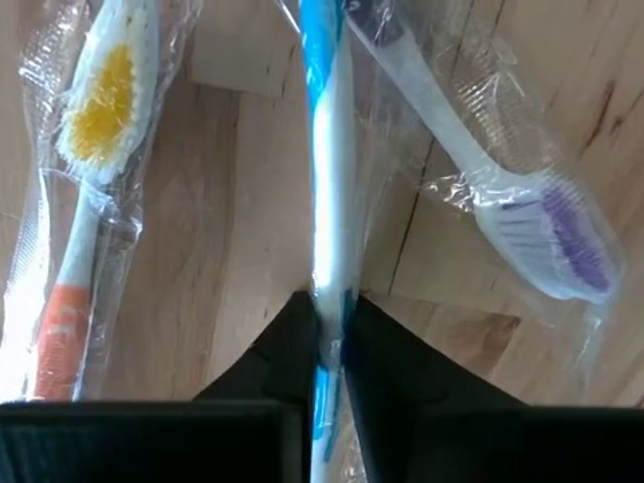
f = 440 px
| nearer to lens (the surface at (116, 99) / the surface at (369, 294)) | surface at (116, 99) |
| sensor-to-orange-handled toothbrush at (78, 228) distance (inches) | 3.4 |
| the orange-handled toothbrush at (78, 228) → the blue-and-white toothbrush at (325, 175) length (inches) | 2.1 |
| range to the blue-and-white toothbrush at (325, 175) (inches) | 3.4 |
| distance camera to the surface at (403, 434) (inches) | 2.5 |
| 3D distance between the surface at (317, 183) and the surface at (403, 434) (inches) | 1.9 |
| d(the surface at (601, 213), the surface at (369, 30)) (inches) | 2.5 |
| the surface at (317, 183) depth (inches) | 3.5 |
